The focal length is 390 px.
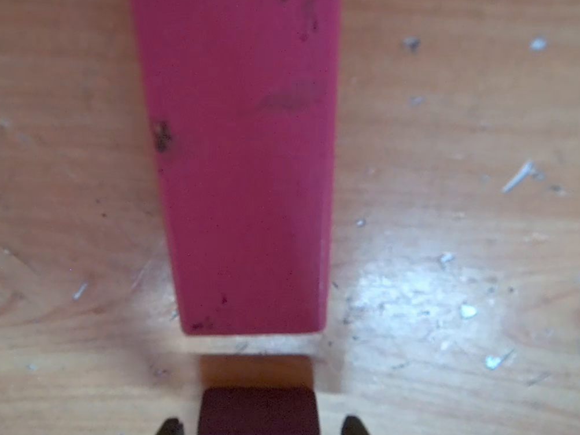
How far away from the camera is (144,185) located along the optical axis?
78 mm

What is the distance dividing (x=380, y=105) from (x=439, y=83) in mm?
11

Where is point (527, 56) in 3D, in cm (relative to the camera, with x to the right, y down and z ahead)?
(4.2, -2.7, 7.2)

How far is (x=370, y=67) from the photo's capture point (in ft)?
0.234

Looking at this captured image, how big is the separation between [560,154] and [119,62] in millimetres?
85

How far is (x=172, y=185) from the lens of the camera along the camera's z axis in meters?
0.063

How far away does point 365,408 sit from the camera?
0.108m

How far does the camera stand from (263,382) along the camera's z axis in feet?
0.337

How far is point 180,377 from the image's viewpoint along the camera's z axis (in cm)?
10.0

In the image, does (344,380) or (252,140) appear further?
(344,380)

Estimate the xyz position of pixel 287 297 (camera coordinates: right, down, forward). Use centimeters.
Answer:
(-0.1, 1.4, 7.3)

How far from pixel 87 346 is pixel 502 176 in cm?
10.2

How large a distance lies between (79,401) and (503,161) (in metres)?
0.117

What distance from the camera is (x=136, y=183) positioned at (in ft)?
0.254

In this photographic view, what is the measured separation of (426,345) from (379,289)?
0.021 m

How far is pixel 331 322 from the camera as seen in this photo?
3.75 inches

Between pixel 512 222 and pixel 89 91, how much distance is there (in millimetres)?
89

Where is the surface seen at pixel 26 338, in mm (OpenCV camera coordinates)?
(-66, 28, 92)

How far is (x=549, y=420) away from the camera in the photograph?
114 millimetres

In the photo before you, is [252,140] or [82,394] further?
[82,394]
